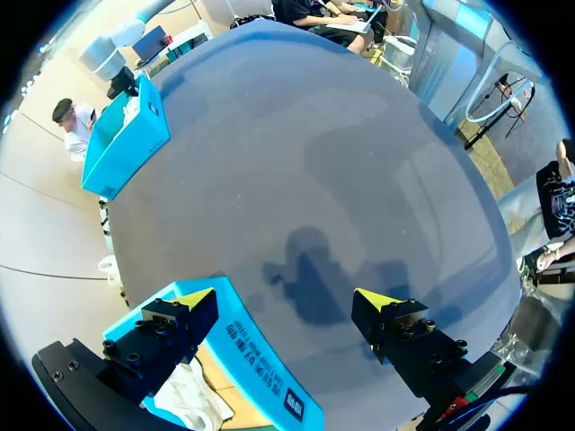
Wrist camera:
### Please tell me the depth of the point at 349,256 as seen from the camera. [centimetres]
about 30.4 cm

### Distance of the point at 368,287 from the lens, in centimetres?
about 28.7 cm

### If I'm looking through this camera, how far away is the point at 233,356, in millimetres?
about 189 mm

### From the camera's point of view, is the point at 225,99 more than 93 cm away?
no

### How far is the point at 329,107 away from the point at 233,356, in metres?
about 0.497 m

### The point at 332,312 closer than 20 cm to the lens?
no

